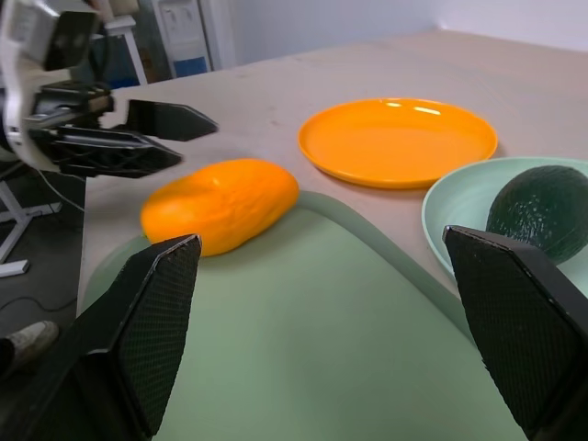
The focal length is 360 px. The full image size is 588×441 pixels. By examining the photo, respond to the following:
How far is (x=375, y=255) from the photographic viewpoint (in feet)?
0.811

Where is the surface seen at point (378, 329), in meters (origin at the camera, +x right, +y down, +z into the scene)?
(0.050, 0.061, 0.202)

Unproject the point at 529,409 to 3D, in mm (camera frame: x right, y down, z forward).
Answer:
(45, 36, 67)

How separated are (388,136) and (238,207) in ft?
0.749

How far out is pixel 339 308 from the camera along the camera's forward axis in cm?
21.6

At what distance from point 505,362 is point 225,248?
0.188 meters

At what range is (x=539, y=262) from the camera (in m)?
0.072

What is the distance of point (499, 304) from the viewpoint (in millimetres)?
76

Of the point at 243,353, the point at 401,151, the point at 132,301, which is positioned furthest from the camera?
the point at 401,151

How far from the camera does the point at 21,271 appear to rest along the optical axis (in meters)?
1.308

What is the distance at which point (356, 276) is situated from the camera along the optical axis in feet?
0.769

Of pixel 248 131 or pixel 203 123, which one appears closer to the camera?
pixel 203 123

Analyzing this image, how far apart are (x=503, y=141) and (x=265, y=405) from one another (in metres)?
0.335

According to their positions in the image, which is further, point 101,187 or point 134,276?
point 101,187

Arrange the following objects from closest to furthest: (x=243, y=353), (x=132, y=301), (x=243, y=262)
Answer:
1. (x=132, y=301)
2. (x=243, y=353)
3. (x=243, y=262)

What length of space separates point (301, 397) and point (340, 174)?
19.4cm

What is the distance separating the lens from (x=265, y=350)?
19.8 cm

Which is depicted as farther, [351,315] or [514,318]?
[351,315]

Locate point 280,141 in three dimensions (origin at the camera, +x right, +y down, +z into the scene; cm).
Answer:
(-1.0, -9.0, 41.3)

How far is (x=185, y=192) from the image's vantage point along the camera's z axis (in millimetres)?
238

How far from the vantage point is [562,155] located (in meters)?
0.325

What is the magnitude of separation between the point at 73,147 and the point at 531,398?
0.248 meters

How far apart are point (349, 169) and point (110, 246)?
0.219 metres
